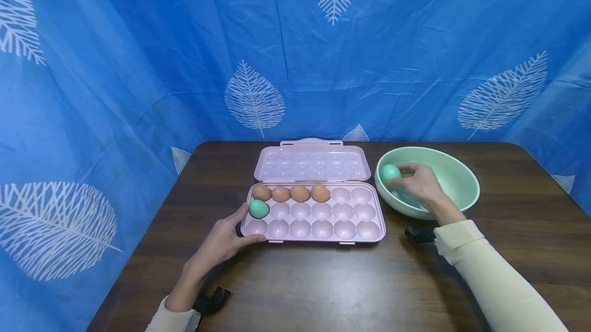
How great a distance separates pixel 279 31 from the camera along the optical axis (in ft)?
1.467

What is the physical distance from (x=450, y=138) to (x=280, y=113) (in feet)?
1.698

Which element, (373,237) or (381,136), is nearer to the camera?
(373,237)

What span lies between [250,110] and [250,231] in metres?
0.361

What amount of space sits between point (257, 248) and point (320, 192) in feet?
0.655

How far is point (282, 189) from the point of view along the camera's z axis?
0.522m

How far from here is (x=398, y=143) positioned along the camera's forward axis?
69.4 centimetres

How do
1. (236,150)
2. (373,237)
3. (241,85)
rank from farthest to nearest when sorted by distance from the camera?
(236,150)
(241,85)
(373,237)

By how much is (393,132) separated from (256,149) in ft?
1.418

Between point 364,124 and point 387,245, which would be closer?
point 387,245

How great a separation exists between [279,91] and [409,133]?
0.411m

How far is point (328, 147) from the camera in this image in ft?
2.161

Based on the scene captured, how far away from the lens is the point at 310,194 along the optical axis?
20.59 inches

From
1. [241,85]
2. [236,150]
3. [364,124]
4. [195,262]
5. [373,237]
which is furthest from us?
[236,150]

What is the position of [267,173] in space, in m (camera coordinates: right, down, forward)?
(-0.072, 0.023, 0.590)

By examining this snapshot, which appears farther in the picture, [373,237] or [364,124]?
[364,124]

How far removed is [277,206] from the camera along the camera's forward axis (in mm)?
515

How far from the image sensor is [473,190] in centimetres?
45.4

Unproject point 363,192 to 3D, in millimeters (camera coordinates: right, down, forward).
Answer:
(169, 70, 527)

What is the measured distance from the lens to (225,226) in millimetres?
408

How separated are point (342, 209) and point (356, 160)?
7.48 inches

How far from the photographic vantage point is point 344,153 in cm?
64.4

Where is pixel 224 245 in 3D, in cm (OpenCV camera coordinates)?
(-12.3, 15.7, 38.7)
